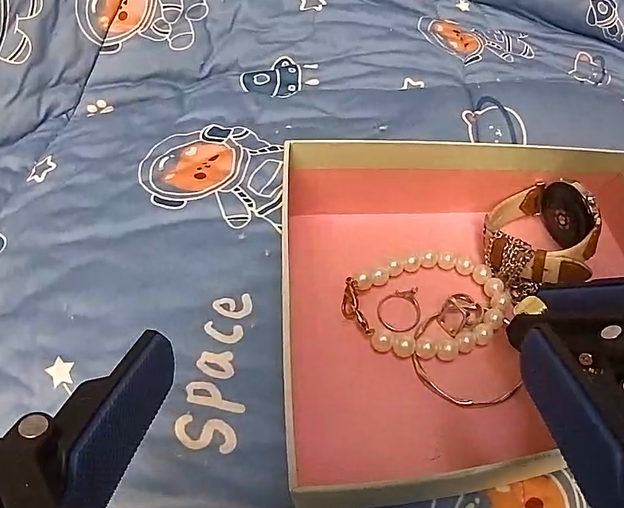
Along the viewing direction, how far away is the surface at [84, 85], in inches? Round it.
It's roughly 11 inches from the lens.

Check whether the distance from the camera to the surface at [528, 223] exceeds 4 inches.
Yes.

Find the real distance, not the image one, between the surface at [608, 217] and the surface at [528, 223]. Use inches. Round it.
Somewhere around 2 inches.

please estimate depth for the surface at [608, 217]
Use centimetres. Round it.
Looks like 23 centimetres.

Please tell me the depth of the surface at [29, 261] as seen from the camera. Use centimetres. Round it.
That's 20 centimetres.

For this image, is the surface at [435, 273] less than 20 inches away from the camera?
Yes.

